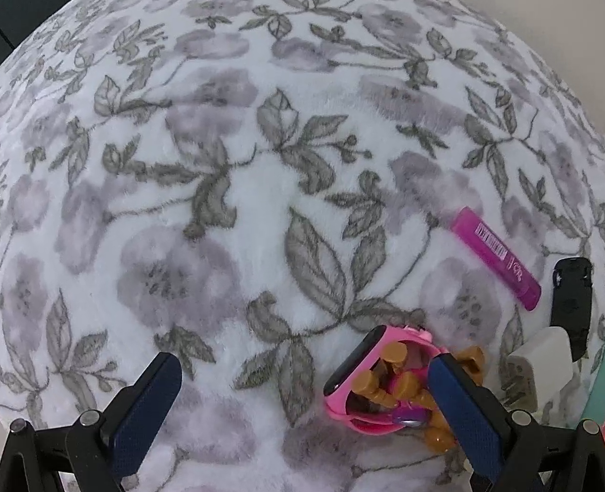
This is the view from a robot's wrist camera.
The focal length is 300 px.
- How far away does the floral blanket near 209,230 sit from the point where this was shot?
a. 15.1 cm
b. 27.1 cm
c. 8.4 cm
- a
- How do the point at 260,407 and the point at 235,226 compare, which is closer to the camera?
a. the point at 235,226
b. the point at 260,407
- b
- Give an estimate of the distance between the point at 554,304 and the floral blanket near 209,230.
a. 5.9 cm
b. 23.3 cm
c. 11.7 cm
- b
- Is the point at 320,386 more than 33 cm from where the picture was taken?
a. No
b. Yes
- a
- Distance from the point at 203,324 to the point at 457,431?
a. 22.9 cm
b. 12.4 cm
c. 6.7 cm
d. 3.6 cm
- b
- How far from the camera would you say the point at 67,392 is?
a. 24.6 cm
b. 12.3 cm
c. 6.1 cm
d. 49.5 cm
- b
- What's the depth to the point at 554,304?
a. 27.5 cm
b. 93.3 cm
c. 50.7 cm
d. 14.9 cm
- d
